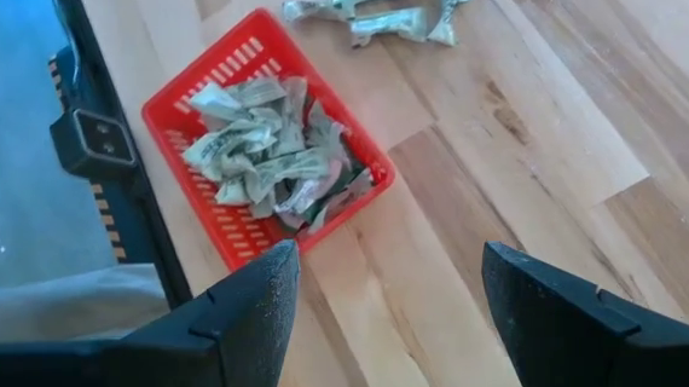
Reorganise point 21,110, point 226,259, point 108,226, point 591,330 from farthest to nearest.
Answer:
point 21,110, point 108,226, point 226,259, point 591,330

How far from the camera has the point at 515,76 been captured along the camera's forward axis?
26.4 centimetres

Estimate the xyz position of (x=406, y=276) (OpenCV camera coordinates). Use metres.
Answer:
(0.042, 0.055, 0.262)

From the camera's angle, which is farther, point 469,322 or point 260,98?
point 260,98

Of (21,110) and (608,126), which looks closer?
(608,126)

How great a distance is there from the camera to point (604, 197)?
0.777ft

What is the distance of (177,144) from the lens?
0.906 ft

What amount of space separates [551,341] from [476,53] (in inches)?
9.58

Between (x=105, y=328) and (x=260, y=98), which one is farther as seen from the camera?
(x=105, y=328)

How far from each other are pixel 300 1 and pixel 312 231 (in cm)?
18.8

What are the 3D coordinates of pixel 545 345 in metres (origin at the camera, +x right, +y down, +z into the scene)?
(0.040, 0.030, 0.076)

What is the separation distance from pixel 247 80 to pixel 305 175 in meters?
0.10

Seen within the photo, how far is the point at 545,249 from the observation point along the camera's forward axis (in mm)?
242

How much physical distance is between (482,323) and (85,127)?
0.32m

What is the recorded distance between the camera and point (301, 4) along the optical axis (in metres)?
0.31

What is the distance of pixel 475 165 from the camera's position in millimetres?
262

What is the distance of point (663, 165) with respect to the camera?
231 mm

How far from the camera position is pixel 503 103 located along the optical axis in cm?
26.3

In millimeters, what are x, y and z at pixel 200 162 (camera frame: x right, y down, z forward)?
(-93, -20, 256)

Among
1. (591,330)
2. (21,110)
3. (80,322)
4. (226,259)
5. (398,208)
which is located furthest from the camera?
(21,110)

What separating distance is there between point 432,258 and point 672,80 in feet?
0.62

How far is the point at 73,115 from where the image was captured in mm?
294
